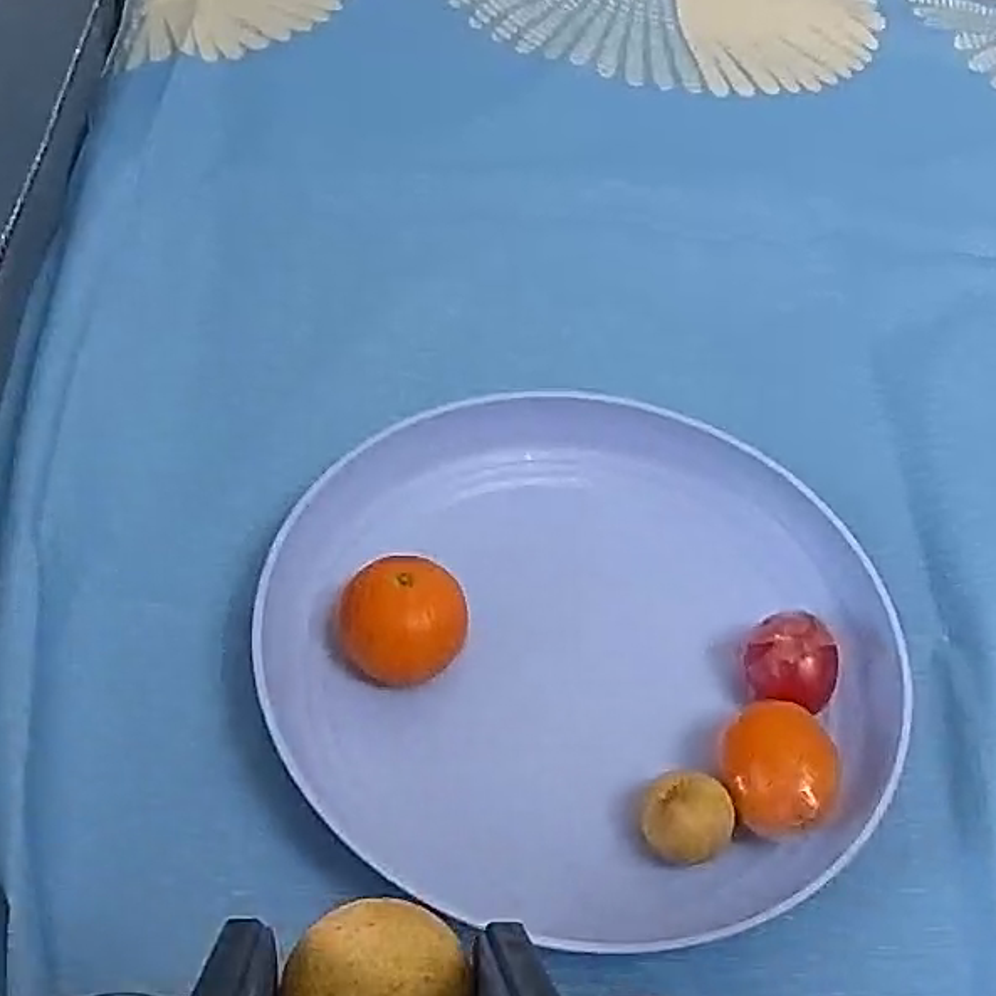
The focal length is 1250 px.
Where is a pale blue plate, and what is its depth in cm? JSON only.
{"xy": [617, 546], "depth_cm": 40.2}
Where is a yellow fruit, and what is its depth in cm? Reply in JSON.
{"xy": [682, 812], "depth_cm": 33.4}
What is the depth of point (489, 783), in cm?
35.7
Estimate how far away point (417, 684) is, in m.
0.37
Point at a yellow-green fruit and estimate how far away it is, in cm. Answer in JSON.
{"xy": [375, 993], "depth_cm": 13.4}
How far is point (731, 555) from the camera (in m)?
0.40
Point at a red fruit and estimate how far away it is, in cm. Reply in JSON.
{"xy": [785, 652], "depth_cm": 36.0}
